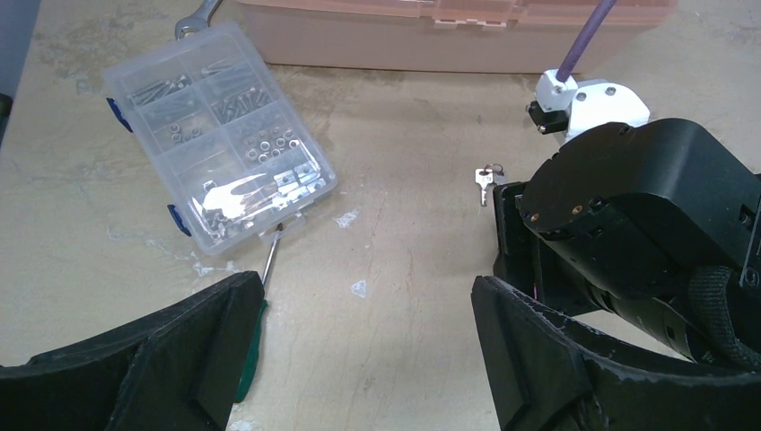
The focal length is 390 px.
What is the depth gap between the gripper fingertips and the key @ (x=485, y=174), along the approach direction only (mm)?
235 millimeters.
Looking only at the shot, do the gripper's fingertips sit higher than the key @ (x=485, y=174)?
No.
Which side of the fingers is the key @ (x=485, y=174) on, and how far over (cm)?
11.6 centimeters right.
